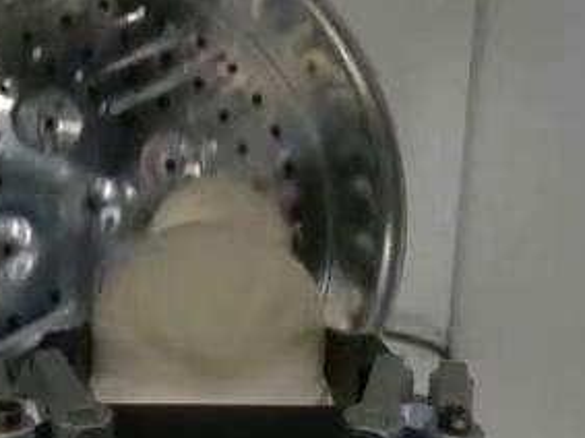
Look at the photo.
Query: How far apart, point to point, are pixel (x=443, y=356) and the held baozi at (x=209, y=310)? Tell me briefly.
Result: roughly 39.3 centimeters
Query: Need to know the nearer one: the held baozi at (x=209, y=310) or pixel (x=443, y=356). Tell me briefly.
Result: It looks like the held baozi at (x=209, y=310) is nearer.
Query: What's the length of the vector from pixel (x=430, y=343) to pixel (x=201, y=333)? Tell me briefly.
Result: roughly 38.7 centimeters
Query: Is pixel (x=428, y=63) less than 110 centimeters away from where the picture was taken? Write 1 for yes and 0 for no.
Result: 1
Query: Compared with pixel (x=201, y=333), is pixel (x=58, y=240) farther from the camera? Write 1 for yes and 0 for no.
Result: 1
Query: Report the point-to-point distance between pixel (x=420, y=118) and pixel (x=457, y=96). Tell me briefly.
Result: Just about 4.8 centimeters.
Query: Is pixel (x=457, y=96) out past 30 centimeters from the camera? Write 1 for yes and 0 for no.
Result: 1
Query: What depth does the camera see pixel (x=430, y=343) at? Tell me briefly.
Result: 58.1 centimeters, roughly.
